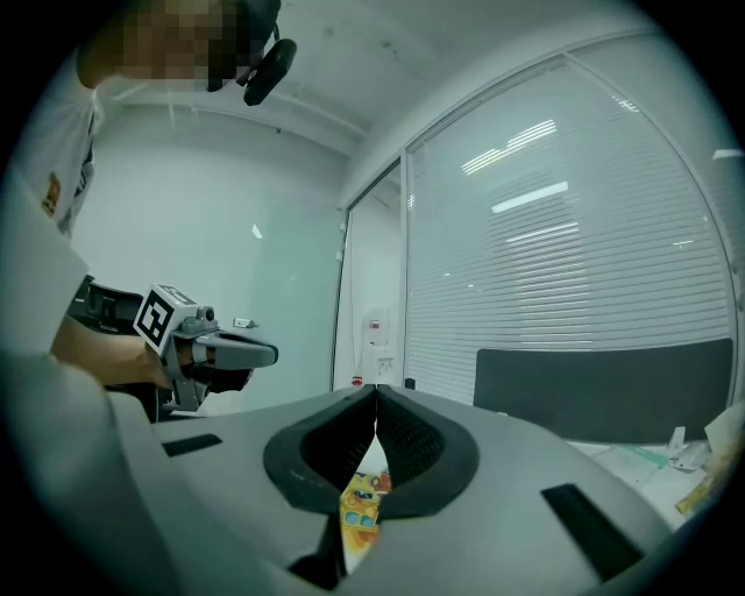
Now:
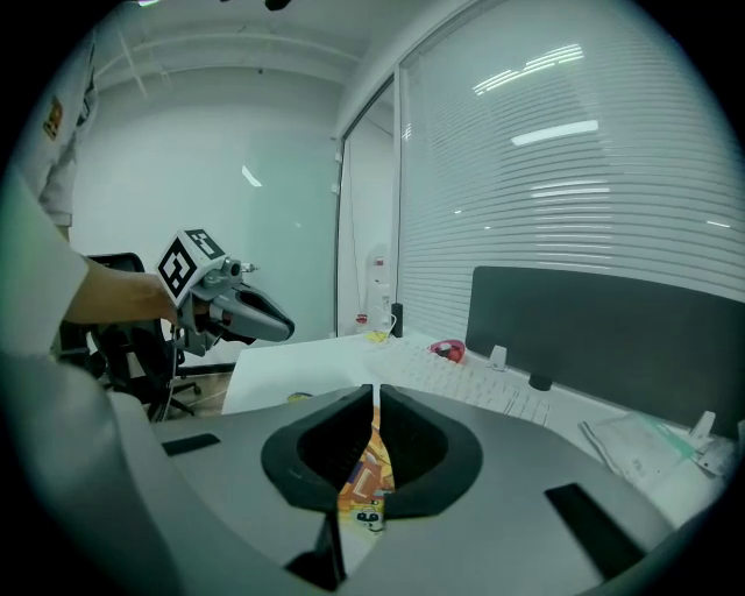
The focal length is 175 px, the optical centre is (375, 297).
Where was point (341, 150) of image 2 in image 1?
[346, 221]
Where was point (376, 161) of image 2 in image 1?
[375, 231]
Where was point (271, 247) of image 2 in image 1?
[274, 306]
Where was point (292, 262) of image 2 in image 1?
[293, 323]
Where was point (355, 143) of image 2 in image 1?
[358, 215]
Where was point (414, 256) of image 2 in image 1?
[421, 334]
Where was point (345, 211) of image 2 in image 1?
[346, 277]
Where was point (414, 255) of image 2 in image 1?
[421, 333]
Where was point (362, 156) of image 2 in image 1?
[364, 227]
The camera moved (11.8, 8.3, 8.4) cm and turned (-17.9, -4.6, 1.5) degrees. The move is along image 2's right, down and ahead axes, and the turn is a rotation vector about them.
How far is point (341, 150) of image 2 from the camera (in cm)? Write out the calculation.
In image 1: (346, 221)
Lens distortion: too large to triangulate
Depth ≈ 143.0 cm
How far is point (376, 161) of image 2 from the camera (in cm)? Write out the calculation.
In image 1: (375, 231)
Lens distortion: too large to triangulate
Depth ≈ 162.3 cm
